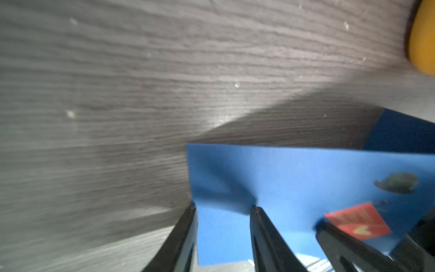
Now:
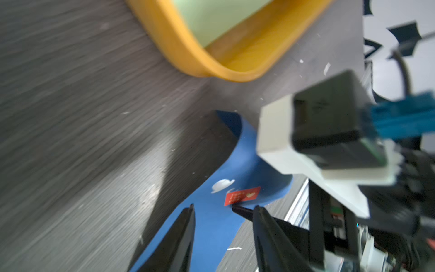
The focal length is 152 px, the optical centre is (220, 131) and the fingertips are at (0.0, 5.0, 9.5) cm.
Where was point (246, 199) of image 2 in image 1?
[349, 232]
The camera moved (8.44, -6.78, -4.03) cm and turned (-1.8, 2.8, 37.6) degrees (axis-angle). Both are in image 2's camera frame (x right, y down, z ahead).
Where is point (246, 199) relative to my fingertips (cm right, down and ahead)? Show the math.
Match in image 1: (349, 232)
Lens distortion: small
Corrected for the turn = (349, 232) rotated by (1.8, -2.8, -37.6) degrees = (367, 130)
Disparity in x = 367 − 246 = 121 px
Pixels from centre = 367 − 220 = 147 px
Depth = (focal length × move right − pixels from centre × move ahead) ÷ disparity = (152 × 8.44 − 147 × (-4.03)) ÷ 121 = (1282.88 − (-592.41)) ÷ 121 = 1875.29 ÷ 121 = 15.5 cm
Right of the camera ≈ 2.7 cm
Down from the camera ≈ 6.5 cm
From the fingertips = (right, down, depth) − fingertips = (2.7, 6.5, 15.5) − (0.0, 5.0, 9.5) = (2.7, 1.5, 6.0) cm
Between the fingers? no
